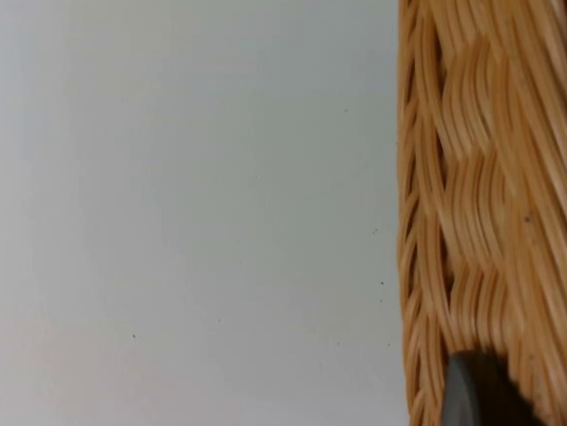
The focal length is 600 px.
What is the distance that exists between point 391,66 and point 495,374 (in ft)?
0.73

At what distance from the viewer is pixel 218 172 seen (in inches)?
10.95

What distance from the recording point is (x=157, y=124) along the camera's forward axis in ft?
0.90

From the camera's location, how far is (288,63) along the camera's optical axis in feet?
0.95

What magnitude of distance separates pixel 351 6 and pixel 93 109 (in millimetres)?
132

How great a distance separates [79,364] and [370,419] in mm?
133

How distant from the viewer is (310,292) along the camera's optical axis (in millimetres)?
282

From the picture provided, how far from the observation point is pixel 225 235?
276 mm

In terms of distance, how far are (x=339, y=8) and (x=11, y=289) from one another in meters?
0.20

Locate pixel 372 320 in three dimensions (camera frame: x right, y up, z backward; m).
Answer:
(0.042, -0.051, -0.287)

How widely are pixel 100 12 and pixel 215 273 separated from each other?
0.417ft

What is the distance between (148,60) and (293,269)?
0.12m

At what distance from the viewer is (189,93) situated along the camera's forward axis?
0.914 feet

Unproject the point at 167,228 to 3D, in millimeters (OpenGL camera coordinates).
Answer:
(-52, -7, -271)

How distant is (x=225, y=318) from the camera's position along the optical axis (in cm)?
27.3

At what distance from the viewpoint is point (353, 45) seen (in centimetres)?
29.6

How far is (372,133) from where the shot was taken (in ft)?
0.97

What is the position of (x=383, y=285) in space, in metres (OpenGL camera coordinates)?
(0.048, -0.035, -0.289)
